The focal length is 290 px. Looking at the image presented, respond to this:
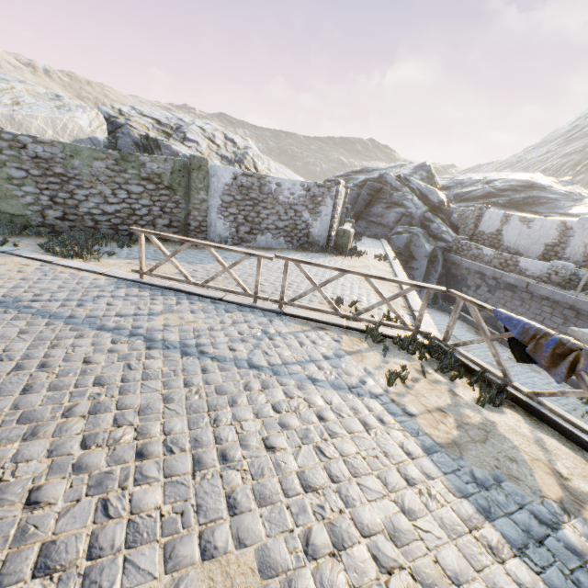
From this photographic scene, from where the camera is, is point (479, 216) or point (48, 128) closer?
point (48, 128)

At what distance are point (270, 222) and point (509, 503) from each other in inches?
450

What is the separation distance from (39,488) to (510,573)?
3900 mm

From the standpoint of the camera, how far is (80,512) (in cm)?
233

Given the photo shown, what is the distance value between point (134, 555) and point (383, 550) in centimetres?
190

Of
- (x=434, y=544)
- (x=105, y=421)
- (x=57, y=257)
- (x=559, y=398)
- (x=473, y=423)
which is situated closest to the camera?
(x=434, y=544)

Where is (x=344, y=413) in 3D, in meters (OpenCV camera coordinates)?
(0.65, 1.55, 3.80)

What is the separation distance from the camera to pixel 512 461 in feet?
11.3

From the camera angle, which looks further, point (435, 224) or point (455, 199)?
point (455, 199)

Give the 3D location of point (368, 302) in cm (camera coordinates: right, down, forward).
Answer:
(203, 24, 797)

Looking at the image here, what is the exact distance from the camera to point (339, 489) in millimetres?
2820

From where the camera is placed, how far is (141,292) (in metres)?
6.51

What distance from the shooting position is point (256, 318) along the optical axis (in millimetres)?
6102

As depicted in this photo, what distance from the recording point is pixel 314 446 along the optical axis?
3244mm

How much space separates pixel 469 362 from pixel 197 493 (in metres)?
4.86

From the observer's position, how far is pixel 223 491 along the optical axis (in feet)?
8.66

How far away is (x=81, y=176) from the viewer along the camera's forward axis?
9656 mm

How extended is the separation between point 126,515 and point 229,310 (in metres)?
4.15

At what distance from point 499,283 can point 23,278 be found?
19.3 metres

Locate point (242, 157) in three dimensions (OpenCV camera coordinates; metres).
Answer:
(-3.26, -8.57, 18.47)

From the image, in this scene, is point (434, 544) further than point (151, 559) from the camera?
Yes

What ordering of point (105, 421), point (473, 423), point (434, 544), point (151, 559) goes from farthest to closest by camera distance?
point (473, 423) → point (105, 421) → point (434, 544) → point (151, 559)

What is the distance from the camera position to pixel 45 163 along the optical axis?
920cm
